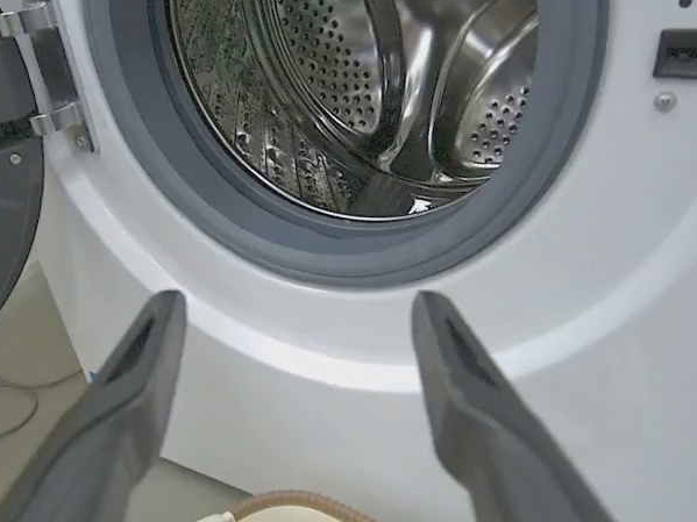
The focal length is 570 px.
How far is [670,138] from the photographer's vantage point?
29.0 centimetres

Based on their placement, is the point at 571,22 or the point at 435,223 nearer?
the point at 571,22

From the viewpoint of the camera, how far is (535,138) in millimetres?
316

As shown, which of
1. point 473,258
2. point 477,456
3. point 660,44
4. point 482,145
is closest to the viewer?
point 477,456

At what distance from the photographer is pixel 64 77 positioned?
0.421 meters

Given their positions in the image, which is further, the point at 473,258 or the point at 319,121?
the point at 319,121

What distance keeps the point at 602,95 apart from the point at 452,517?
13.54 inches

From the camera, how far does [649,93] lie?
285 mm

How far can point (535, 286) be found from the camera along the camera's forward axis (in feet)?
1.176

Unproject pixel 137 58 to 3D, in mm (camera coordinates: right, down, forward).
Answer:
(-159, -154, 423)

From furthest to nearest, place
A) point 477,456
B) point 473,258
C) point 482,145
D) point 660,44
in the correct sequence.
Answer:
point 482,145 → point 473,258 → point 660,44 → point 477,456

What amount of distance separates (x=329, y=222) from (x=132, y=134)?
169 mm

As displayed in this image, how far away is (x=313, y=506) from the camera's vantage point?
0.452m

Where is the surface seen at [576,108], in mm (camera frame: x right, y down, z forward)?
(113, -76, 300)

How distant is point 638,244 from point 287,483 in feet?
1.280

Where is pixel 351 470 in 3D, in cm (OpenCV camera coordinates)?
(0.3, 18.2, 49.8)

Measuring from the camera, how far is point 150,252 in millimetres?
493

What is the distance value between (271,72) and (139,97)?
38.8 centimetres

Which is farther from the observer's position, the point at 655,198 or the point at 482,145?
the point at 482,145

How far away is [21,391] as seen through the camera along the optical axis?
0.819 meters

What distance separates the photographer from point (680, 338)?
12.54 inches

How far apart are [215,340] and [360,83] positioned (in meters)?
0.414

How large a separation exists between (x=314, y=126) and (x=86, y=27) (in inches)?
16.52
